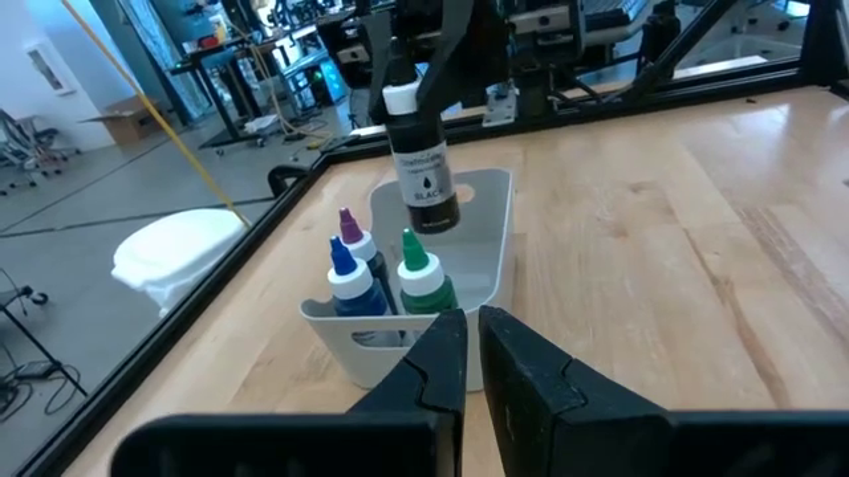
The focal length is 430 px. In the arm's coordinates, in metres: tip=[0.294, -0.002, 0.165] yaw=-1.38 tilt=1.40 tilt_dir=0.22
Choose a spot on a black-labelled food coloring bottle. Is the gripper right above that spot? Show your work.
Black-labelled food coloring bottle: pixel (422, 172)
Going straight down, the gripper lands: below the picture
Offset right in the picture ≈ -0.018 m
Offset up in the picture ≈ 0.165 m
Picture right, in the arm's axes = (cos(yaw), sin(yaw)) = (cos(-1.38), sin(-1.38)) = (0.190, -0.982)
Picture up, in the arm's axes = (-sin(yaw), cos(yaw)) = (0.982, 0.190)
Move = offset right * picture right + offset up * picture up = -0.018 * (0.190, -0.982) + 0.165 * (0.982, 0.190) = (0.159, 0.049) m
Goal = tip + move = (0.294, -0.002) + (0.159, 0.049) = (0.453, 0.047) m
Distance to move = sqrt(0.159^2 + 0.049^2) = 0.166 m
Lined up (within 0.02 m)? 0.166 >= 0.02, so no
